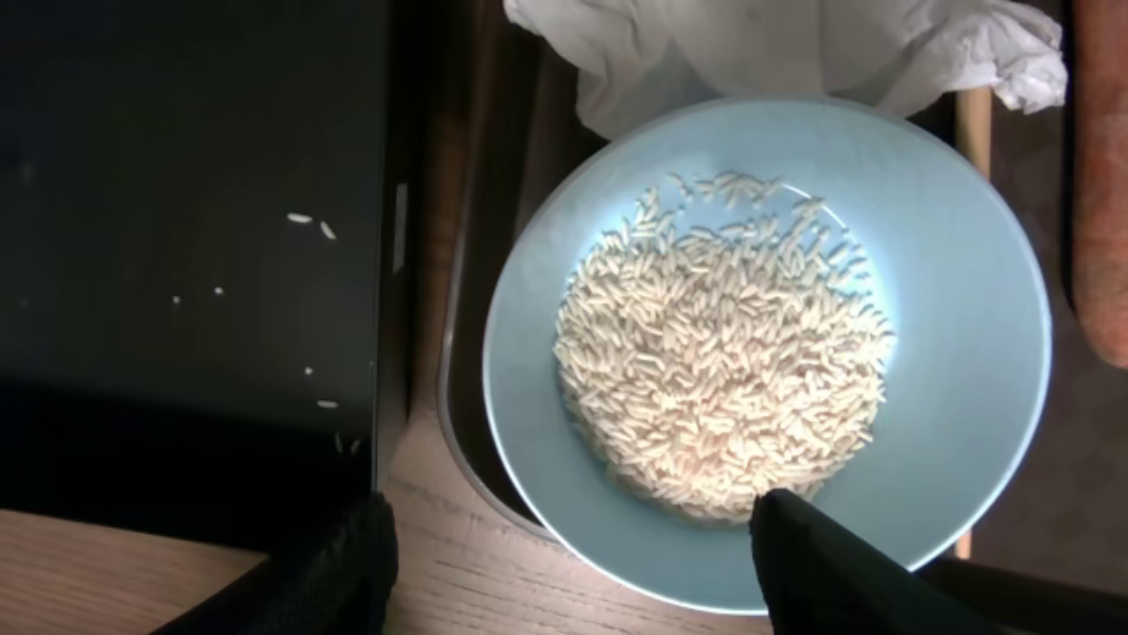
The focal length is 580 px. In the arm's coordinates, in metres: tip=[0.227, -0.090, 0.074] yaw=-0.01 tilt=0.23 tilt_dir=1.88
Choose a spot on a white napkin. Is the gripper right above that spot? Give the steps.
White napkin: at (667, 53)
Going straight down, the gripper lands at: (583, 381)
Error right in the picture ≈ 0.018 m
Error up in the picture ≈ 0.084 m
Picture right, in the arm's axes = (cos(yaw), sin(yaw)) = (cos(-0.01), sin(-0.01)) = (1.000, -0.010)
Picture up, in the arm's axes = (-sin(yaw), cos(yaw)) = (0.010, 1.000)
Move = error right × picture right + error up × picture up = 0.018 × (1.000, -0.010) + 0.084 × (0.010, 1.000) = (0.019, 0.084) m
Goal = tip + move = (0.227, -0.090) + (0.019, 0.084) = (0.246, -0.006) m
Distance to move = √(0.019² + 0.084²) = 0.086 m
Lined up (within 0.02 m)? 0.086 ≥ 0.02, so no
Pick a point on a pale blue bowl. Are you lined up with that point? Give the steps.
Pale blue bowl: at (929, 219)
Going straight down, the gripper lands at: (583, 381)
Error right in the picture ≈ 0.078 m
Error up in the picture ≈ 0.048 m
Picture right, in the arm's axes = (cos(yaw), sin(yaw)) = (cos(-0.01), sin(-0.01)) = (1.000, -0.010)
Picture up, in the arm's axes = (-sin(yaw), cos(yaw)) = (0.010, 1.000)
Move = error right × picture right + error up × picture up = 0.078 × (1.000, -0.010) + 0.048 × (0.010, 1.000) = (0.078, 0.047) m
Goal = tip + move = (0.227, -0.090) + (0.078, 0.047) = (0.305, -0.043) m
Distance to move = √(0.078² + 0.047²) = 0.091 m
Lined up (within 0.02 m)? 0.091 ≥ 0.02, so no
